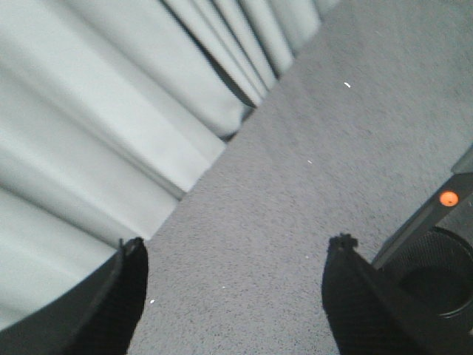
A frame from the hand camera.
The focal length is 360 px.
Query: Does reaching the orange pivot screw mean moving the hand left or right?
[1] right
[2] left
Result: 1
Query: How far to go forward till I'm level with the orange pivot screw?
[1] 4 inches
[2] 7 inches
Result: 2
